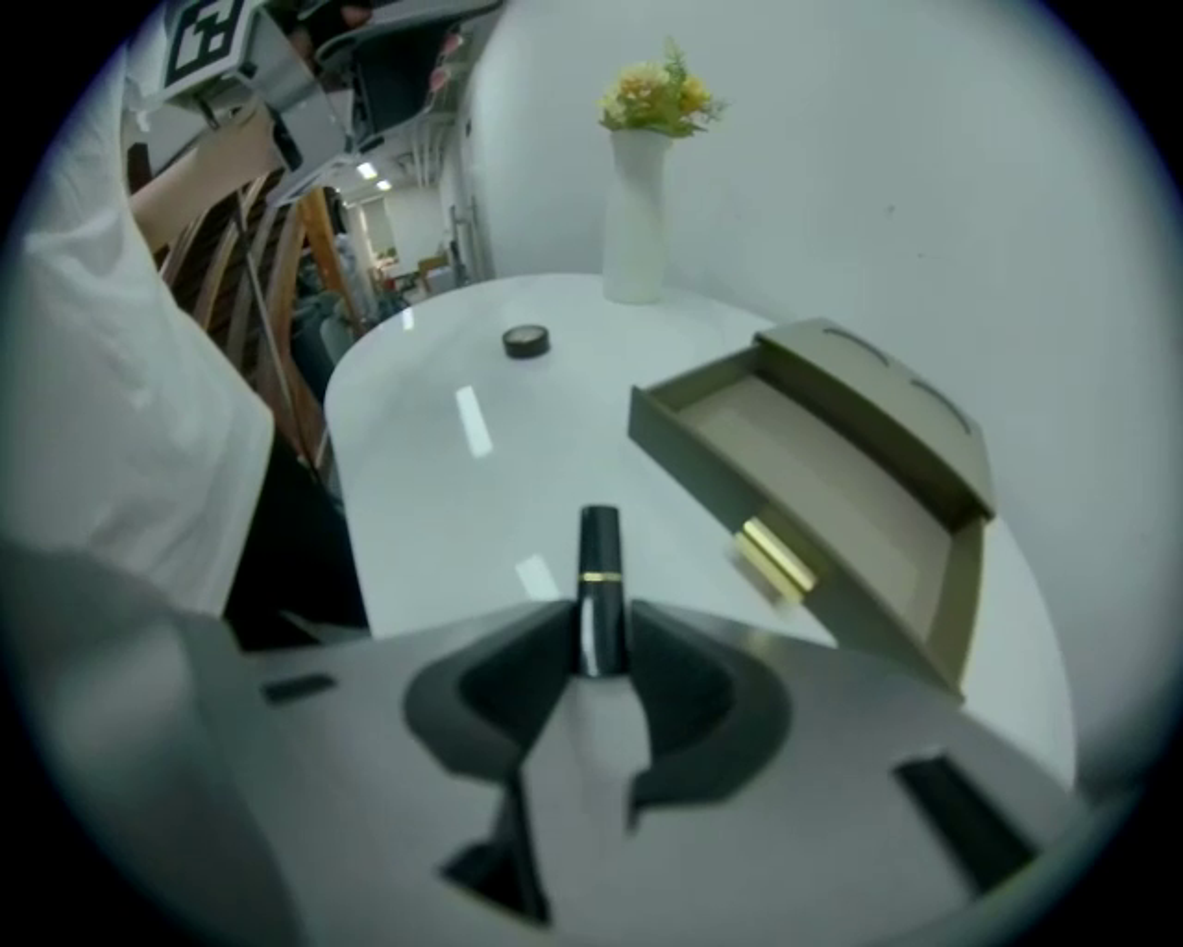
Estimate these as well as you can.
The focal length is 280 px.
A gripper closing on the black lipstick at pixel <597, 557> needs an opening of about 0.02 m.
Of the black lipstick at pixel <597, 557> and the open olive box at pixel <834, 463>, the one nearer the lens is the black lipstick.
